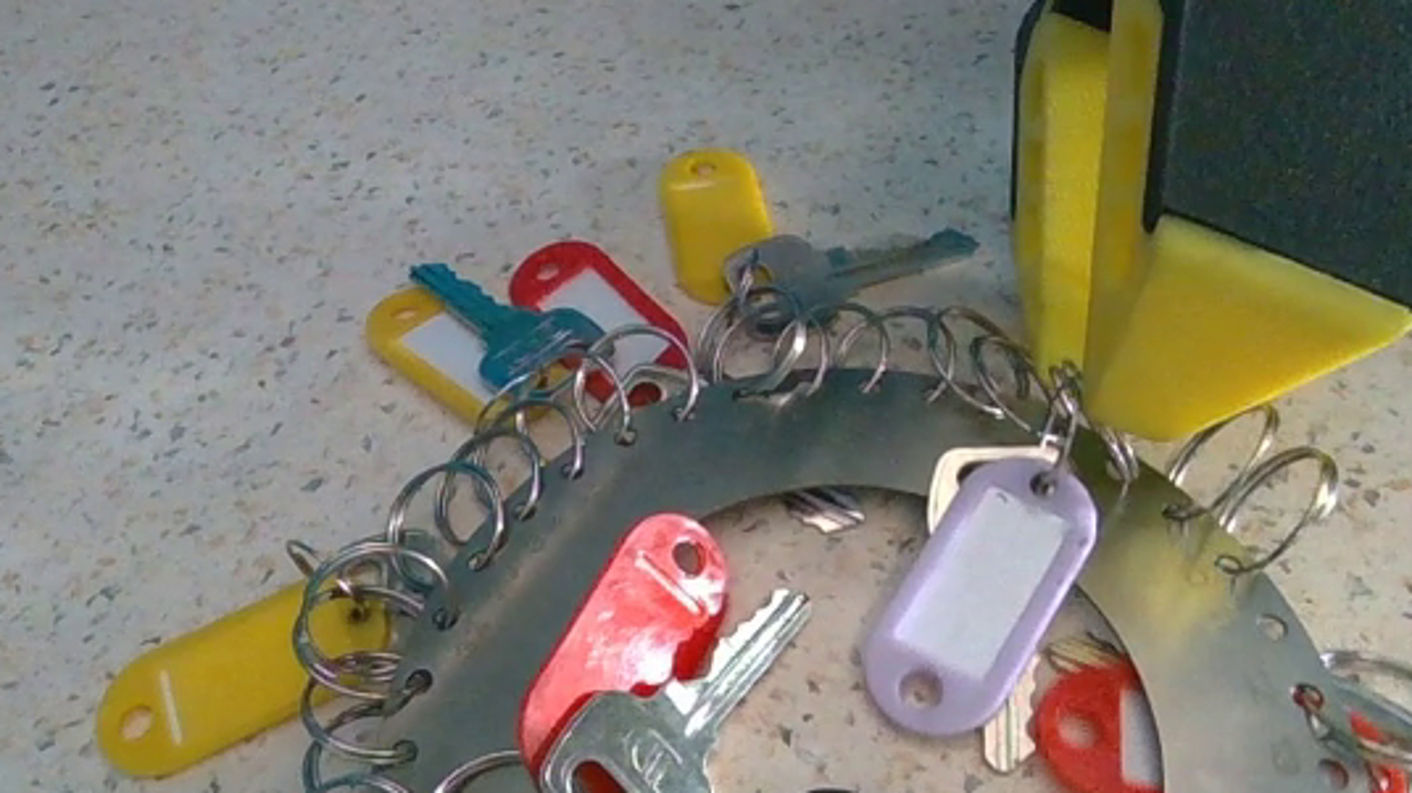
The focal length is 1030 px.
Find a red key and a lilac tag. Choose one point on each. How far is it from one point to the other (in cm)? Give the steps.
Red key: pixel (641, 633), depth ≈ 15.6 cm
Lilac tag: pixel (947, 652), depth ≈ 15.6 cm
Gap in the image plane ≈ 4.7 cm
Depth gap = 15.6 − 15.6 = 0.0 cm
Total distance = √(gap in the image plane² + depth gap²) = √(4.7² + 0.0²) = 4.7 cm
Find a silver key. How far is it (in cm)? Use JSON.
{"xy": [654, 744], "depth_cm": 14.8}
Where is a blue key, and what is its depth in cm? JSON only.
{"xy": [525, 338], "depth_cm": 20.2}
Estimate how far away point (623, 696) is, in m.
0.150
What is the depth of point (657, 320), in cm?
20.4
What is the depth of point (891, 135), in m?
0.237
